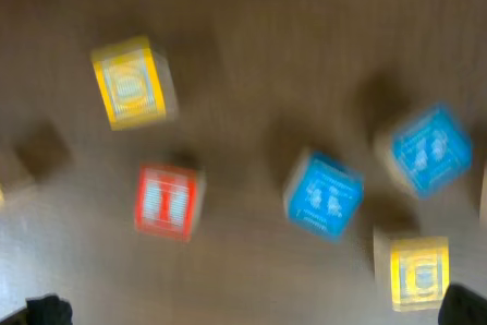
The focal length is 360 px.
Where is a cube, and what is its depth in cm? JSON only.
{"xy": [131, 68], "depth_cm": 17.3}
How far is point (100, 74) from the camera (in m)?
0.175
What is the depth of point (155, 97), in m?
0.176
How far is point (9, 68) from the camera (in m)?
0.209
